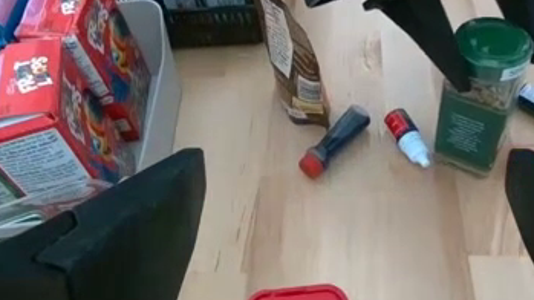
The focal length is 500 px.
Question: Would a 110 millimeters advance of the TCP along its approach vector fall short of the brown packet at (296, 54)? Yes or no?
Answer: Yes

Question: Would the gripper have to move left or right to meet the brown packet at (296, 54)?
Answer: left

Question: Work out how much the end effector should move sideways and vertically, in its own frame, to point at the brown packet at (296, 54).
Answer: 24 millimeters left, then 41 millimeters down

